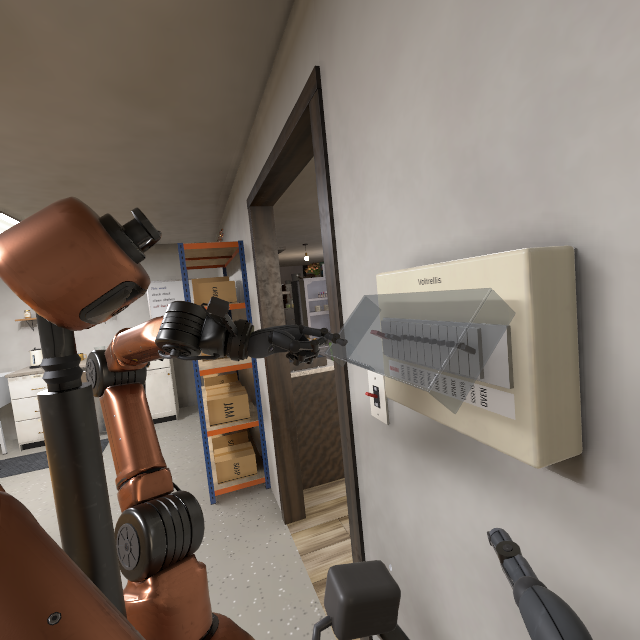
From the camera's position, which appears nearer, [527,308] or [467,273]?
[527,308]

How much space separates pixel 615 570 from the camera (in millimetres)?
387

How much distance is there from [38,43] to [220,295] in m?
1.633

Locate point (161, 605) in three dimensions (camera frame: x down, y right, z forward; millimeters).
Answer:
(430, -238, 528)

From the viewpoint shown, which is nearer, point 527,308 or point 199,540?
point 527,308

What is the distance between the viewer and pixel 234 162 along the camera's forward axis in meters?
2.287

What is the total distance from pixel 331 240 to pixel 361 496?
755 millimetres

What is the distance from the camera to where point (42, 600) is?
0.132 metres

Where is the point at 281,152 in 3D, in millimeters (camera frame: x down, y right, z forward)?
(-651, -150, 1365)

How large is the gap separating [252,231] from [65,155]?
3.581 ft

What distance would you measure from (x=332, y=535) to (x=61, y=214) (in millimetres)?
2292

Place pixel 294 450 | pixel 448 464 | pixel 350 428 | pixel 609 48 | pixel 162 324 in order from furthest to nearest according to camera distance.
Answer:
pixel 294 450 → pixel 350 428 → pixel 448 464 → pixel 162 324 → pixel 609 48

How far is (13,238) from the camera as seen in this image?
1.091 feet

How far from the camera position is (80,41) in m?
1.154

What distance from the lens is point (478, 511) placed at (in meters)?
0.580

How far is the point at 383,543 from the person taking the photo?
937 mm

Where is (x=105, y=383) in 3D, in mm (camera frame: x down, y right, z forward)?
(122, -413, 677)

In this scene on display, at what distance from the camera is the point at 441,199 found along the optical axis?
1.886ft

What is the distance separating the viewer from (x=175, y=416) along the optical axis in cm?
457.5

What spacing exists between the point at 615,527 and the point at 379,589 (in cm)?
40.8

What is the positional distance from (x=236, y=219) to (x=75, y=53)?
1.572 meters

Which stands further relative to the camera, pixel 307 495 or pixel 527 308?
pixel 307 495

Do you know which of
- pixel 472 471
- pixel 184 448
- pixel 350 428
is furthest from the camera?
pixel 184 448
